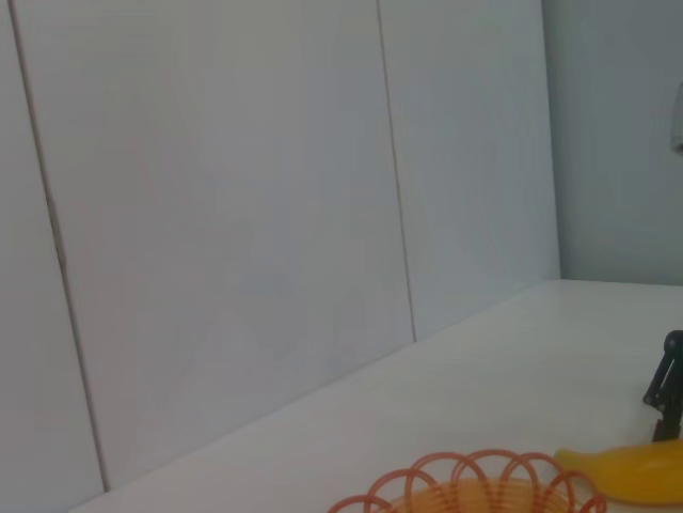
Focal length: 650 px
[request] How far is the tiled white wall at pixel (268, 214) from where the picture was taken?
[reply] 23 inches
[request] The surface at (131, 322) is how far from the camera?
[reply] 20 inches
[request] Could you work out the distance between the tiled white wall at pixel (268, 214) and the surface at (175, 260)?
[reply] 4 inches
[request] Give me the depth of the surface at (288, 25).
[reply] 24 inches
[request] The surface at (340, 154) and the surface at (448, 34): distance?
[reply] 9 inches
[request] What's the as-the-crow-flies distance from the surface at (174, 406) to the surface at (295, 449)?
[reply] 4 inches
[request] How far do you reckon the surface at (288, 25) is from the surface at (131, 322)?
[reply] 12 inches
